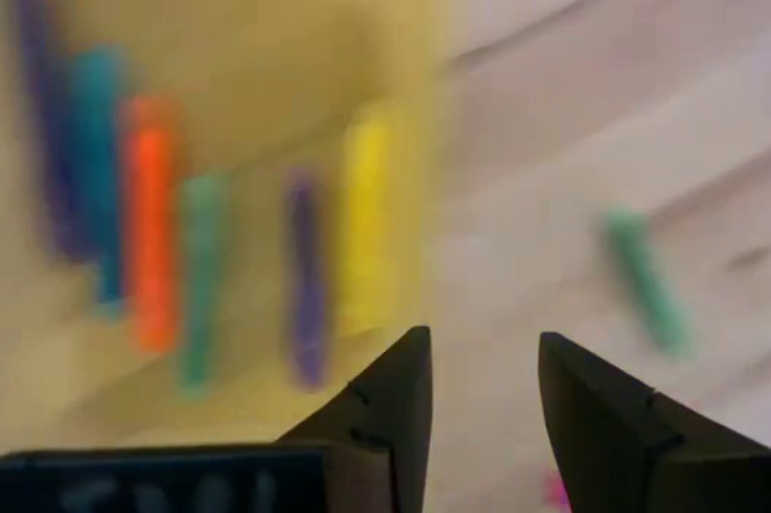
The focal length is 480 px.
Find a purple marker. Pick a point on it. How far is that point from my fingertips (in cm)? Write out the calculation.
Where the fingertips would meet: pixel (492, 351), depth ≈ 11.0 cm
Purple marker: pixel (308, 324), depth ≈ 18.9 cm
Forward = object depth - fingertip depth = 18.9 - 11.0 = 7.9 cm
Right of the fingertips ≈ -6.6 cm
Down from the fingertips ≈ 0.3 cm
Distance = √(forward² + right² + down²) = √(7.9² + (-6.6)² + 0.3²) = 10.3 cm
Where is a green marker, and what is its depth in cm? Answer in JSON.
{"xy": [631, 249], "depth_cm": 21.3}
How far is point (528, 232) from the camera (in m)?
0.199
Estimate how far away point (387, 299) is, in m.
0.193
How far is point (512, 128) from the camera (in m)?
0.184
